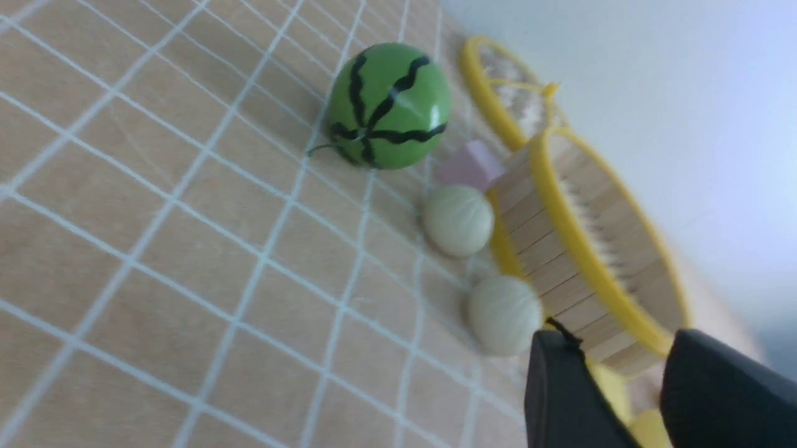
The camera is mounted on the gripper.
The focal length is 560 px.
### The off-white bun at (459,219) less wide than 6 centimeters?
yes

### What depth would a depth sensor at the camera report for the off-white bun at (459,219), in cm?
Depth: 35.9 centimeters.

